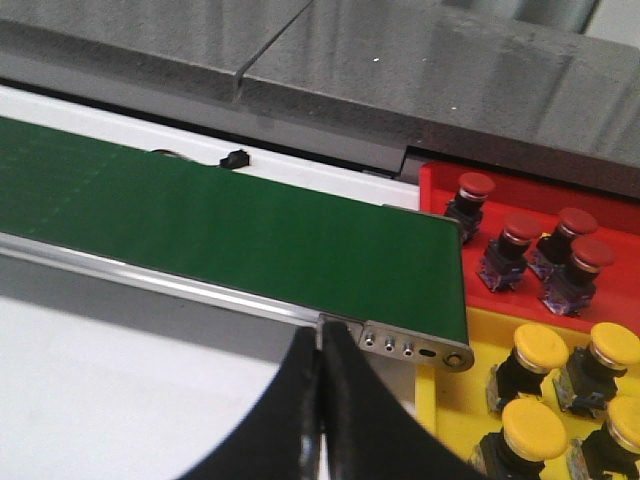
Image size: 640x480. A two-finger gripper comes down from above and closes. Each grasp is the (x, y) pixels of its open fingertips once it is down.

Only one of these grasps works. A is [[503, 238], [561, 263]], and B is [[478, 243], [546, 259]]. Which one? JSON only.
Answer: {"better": "B", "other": "finger_hits_object"}

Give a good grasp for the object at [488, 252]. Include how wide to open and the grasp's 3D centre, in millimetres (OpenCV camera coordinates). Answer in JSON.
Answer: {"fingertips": [[484, 235], [541, 261]], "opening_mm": 57, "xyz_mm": [191, 19, 484]}

